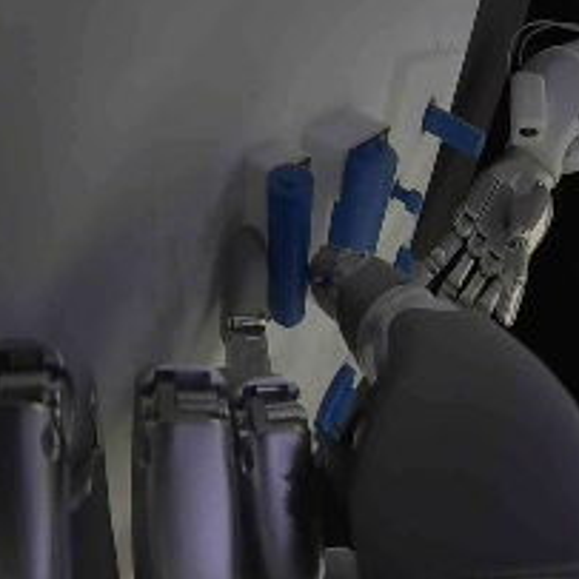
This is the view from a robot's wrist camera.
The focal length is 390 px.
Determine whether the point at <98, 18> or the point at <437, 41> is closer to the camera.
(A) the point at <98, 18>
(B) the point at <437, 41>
(A) the point at <98, 18>
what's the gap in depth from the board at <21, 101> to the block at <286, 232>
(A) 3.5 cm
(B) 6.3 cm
(B) 6.3 cm
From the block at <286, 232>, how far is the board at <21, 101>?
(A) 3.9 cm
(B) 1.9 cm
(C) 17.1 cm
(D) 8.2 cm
(D) 8.2 cm
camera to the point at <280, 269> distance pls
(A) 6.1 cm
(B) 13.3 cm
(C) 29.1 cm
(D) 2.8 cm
(B) 13.3 cm
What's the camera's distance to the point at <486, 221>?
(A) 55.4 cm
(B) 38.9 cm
(B) 38.9 cm
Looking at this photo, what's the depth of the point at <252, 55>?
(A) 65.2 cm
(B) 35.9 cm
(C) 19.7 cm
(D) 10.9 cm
(D) 10.9 cm
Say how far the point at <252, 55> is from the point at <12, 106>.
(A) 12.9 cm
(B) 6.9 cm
(B) 6.9 cm
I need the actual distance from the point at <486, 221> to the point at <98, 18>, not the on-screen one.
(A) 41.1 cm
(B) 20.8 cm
(A) 41.1 cm
